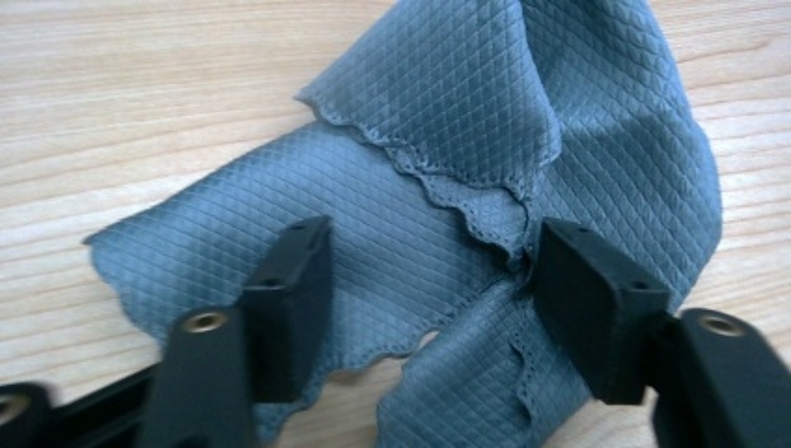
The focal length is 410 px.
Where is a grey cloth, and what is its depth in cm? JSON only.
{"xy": [500, 107], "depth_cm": 9.1}
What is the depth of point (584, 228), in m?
0.087
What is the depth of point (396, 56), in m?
0.094
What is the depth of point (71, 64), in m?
0.145
